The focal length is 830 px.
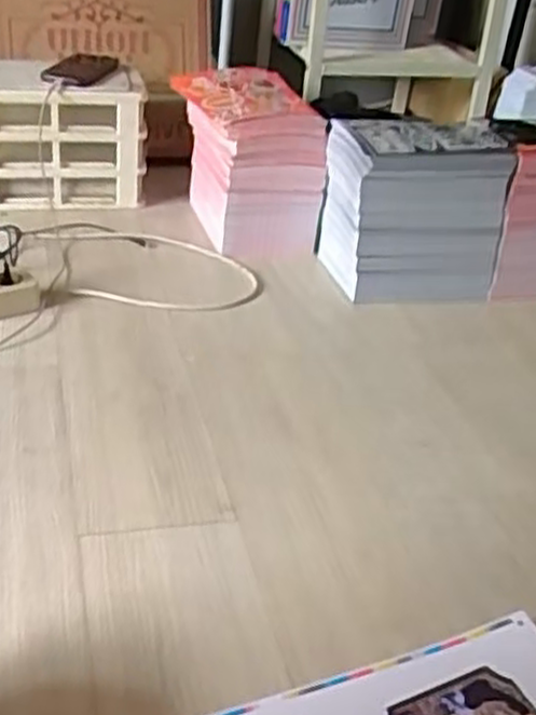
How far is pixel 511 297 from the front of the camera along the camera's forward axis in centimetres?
136.7

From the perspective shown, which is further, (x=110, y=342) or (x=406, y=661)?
(x=110, y=342)

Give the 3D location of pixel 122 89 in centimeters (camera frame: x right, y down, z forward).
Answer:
(-24.5, -44.8, 139.2)

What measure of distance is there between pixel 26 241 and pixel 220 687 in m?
0.90

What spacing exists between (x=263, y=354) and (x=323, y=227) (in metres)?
0.29

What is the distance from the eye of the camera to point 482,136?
122.2cm

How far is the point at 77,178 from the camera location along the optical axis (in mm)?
1417

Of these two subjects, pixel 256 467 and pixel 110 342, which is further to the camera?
pixel 110 342

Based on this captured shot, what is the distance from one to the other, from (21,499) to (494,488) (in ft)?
1.65

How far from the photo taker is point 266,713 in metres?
0.63

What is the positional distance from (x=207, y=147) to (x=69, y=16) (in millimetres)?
498

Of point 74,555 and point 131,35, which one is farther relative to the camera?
point 131,35

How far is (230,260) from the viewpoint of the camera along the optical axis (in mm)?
1329

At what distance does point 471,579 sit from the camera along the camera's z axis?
31.28 inches

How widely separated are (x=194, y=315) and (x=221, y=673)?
0.60 metres

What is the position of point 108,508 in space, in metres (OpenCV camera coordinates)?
(-0.161, 0.152, 0.818)

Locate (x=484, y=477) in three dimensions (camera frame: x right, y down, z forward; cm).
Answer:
(23.6, 13.2, 91.7)

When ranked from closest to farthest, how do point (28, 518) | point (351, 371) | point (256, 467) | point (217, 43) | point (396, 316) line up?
point (28, 518) → point (256, 467) → point (351, 371) → point (396, 316) → point (217, 43)

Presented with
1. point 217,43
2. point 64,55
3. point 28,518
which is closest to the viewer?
point 28,518

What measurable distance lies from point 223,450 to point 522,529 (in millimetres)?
324

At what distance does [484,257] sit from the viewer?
4.021 feet

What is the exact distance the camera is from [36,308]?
1.13 m

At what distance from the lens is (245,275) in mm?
1285
